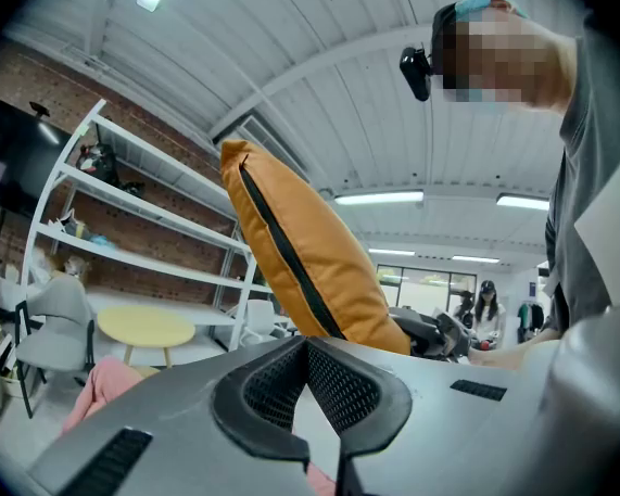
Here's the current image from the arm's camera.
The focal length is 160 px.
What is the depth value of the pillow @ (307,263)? 0.16 m
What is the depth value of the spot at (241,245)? 1.66 m
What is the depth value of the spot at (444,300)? 4.39 m
